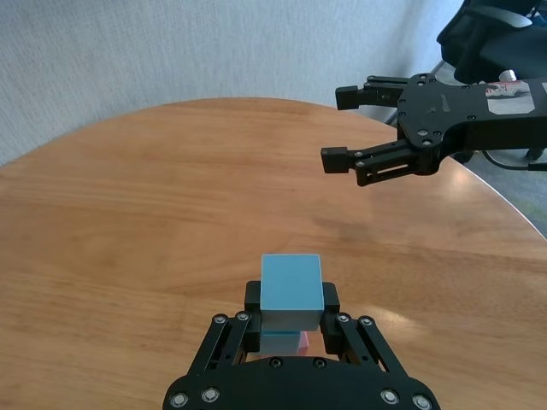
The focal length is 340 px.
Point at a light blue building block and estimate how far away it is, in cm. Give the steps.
Position in the image: (291, 286)
Endpoints: (292, 254), (292, 330)
Apparent span = 330 - 254 = 76 px
Real span ≈ 3.8 cm
Depth = focal length * real span / apparent span = 340 * 3.8 / 76 = 17.0 cm
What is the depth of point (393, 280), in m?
0.274
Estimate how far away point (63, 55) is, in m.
0.377
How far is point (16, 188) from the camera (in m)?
0.351
